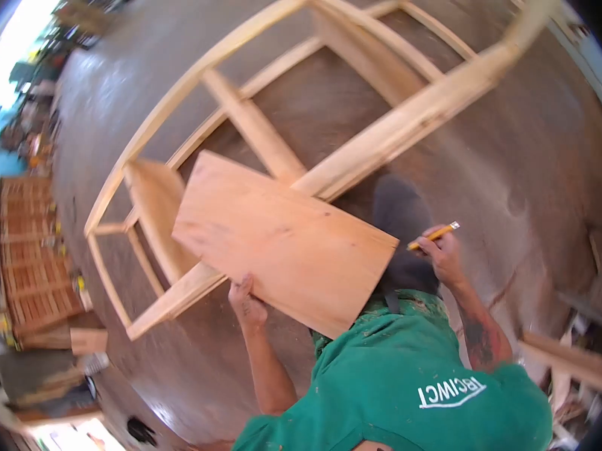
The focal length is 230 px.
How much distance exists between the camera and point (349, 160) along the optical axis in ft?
1.51

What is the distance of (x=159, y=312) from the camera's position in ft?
2.08

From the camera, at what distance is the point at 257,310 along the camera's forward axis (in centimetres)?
47.9

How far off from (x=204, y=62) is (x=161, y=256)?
0.62 metres

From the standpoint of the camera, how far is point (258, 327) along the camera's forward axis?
460 millimetres

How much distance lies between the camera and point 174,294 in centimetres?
60.1

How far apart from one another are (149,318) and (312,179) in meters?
0.73

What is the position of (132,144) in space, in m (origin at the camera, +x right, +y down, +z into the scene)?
(-0.590, -0.290, 0.621)

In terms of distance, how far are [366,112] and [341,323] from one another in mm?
666

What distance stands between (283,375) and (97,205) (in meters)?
0.96

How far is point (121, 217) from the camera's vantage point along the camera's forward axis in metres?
1.07

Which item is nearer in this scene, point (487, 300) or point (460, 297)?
point (460, 297)

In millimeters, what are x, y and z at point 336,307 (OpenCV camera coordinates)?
(74, 167, 449)

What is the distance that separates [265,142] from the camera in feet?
1.79

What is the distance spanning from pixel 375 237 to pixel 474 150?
62.6 centimetres

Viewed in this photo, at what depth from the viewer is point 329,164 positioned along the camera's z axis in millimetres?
466

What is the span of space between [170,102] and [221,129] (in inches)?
11.11

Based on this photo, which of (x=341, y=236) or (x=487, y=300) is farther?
(x=487, y=300)

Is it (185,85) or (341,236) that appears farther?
(185,85)

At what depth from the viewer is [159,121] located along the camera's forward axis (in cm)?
60.3

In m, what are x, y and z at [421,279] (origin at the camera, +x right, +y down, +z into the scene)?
(0.263, 0.115, 0.449)
